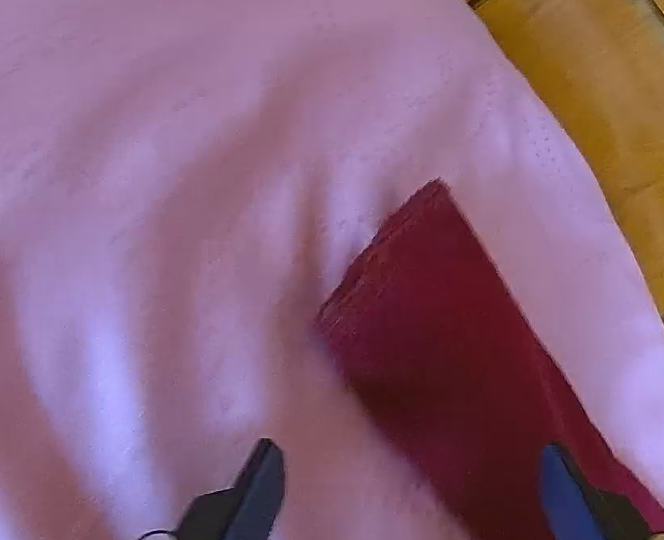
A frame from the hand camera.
Query: Tell me the distance between the camera and the pink sheet seen at <54, 191>.
Result: 13.7 cm
Query: Is pixel <28, 405> nearer the camera than pixel <28, 75>, or is it the reverse?
Result: pixel <28, 405>
Query: Where along the depth axis is pixel <46, 139>, counting from the camera?
Result: 14.1 cm
